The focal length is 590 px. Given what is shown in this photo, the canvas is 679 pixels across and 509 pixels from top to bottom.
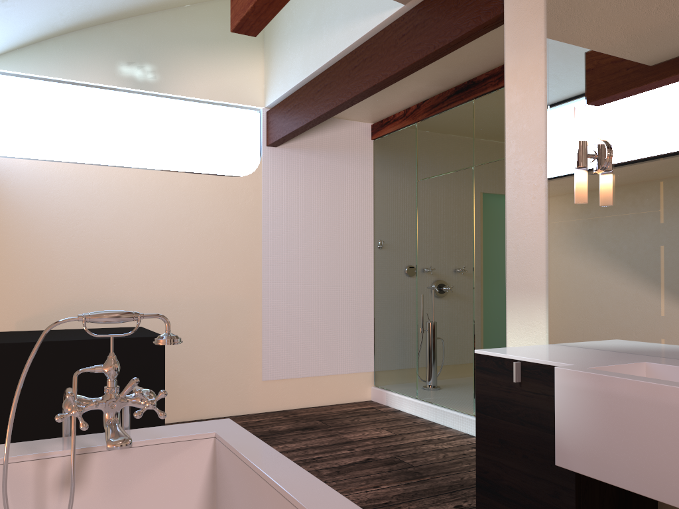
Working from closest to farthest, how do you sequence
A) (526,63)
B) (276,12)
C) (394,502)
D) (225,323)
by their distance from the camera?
1. (276,12)
2. (526,63)
3. (394,502)
4. (225,323)

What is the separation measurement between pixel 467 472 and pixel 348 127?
3172mm

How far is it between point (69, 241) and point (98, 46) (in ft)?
4.77

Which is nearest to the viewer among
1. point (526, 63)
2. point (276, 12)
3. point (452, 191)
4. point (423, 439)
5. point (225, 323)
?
point (276, 12)

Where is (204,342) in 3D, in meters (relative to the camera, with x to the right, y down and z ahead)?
(-1.06, 0.51, 4.60)

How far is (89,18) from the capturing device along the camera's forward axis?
4138mm

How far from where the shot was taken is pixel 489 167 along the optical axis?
4.00m

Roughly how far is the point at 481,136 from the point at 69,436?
10.9 ft

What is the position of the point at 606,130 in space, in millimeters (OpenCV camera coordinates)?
(897, -497, 1975)

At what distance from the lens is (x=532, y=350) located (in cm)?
197

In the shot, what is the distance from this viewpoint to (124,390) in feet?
4.57

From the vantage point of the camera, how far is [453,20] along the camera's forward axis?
9.07ft

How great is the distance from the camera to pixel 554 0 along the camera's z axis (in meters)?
2.20

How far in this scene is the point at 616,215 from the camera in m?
1.93

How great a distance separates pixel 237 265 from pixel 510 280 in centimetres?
280

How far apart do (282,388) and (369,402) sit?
0.83 metres

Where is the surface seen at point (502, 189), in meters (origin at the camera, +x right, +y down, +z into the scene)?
(1.08, -0.59, 3.88)

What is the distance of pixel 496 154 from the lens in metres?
3.94

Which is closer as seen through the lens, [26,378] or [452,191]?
[26,378]

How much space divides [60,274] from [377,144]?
9.31 feet

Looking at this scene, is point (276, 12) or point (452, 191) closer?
point (276, 12)

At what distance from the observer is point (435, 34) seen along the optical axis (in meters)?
2.88

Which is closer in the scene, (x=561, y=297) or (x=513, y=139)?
(x=561, y=297)
